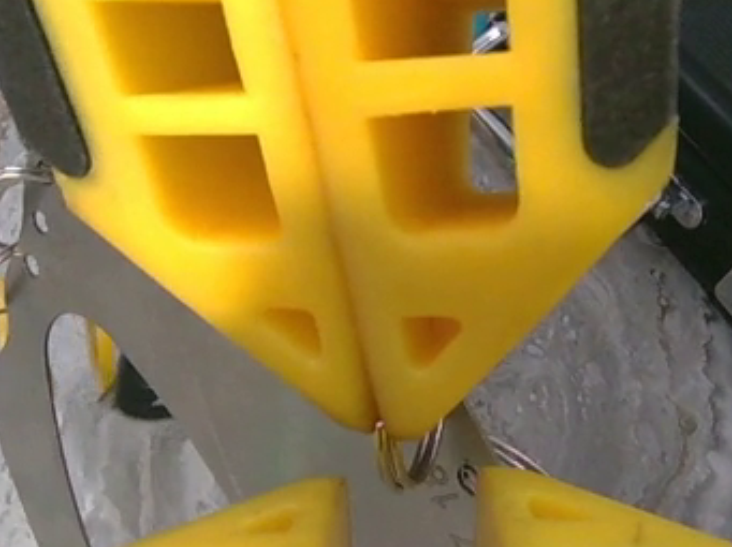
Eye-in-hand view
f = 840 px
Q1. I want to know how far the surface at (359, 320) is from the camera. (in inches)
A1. 3 inches

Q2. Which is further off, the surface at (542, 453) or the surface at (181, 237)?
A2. the surface at (542, 453)

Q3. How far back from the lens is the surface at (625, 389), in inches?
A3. 11 inches

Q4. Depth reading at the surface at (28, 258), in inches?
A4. 5 inches

